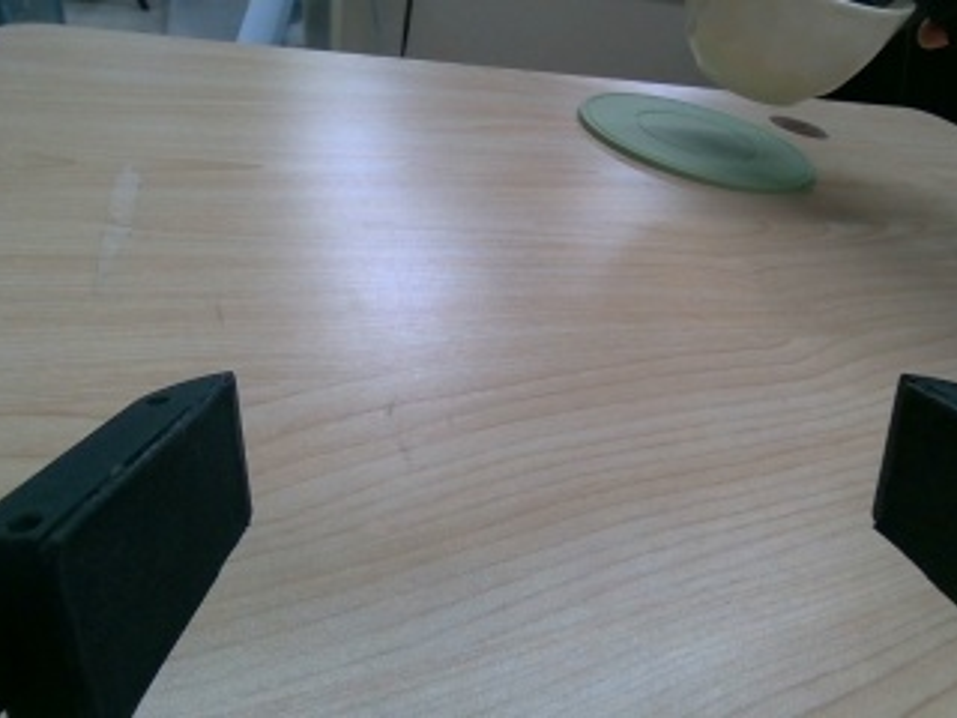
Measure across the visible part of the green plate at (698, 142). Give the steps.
Actual size ≈ 15.8 cm
Opposite edges: (578, 108), (814, 176)
Size in pixels = sqrt((814 - 578)^2 + (176 - 108)^2) = 246 px
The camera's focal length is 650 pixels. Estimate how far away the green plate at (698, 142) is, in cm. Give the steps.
Distance = focal length * actual size / size in pixels = 650 * 15.8 / 246 = 41.7 cm
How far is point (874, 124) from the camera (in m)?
0.582
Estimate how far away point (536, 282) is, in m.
0.253
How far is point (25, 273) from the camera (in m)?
0.200
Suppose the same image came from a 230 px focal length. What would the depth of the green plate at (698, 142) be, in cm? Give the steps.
Distance = focal length * actual size / size in pixels = 230 * 15.8 / 246 = 14.8 cm
